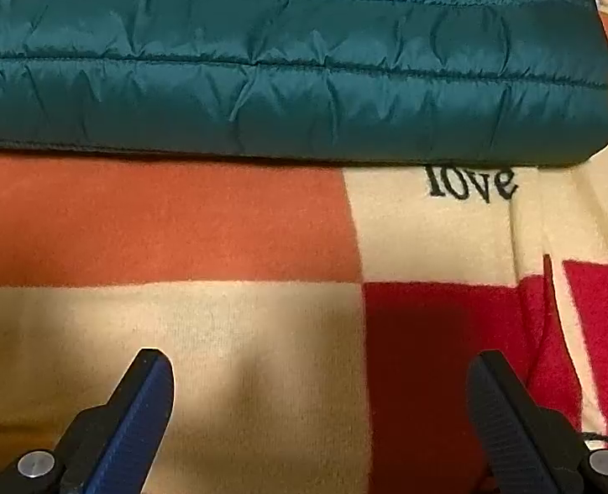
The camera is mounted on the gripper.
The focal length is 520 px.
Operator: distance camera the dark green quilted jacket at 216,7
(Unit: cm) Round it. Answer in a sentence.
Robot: The distance from the camera to the dark green quilted jacket at 216,7 is 20 cm.
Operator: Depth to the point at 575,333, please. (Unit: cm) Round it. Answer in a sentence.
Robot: Looking through the camera, the point at 575,333 is about 19 cm away.
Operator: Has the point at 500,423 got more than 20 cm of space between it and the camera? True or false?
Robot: False.
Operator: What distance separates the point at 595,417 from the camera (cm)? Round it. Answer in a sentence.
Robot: Measured from the camera, the point at 595,417 is 18 cm away.
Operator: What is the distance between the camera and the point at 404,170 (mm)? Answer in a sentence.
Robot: The distance between the lens and the point at 404,170 is 238 mm.
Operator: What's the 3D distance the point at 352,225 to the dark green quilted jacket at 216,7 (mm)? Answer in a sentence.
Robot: A straight line from the point at 352,225 to the dark green quilted jacket at 216,7 would be 112 mm long.
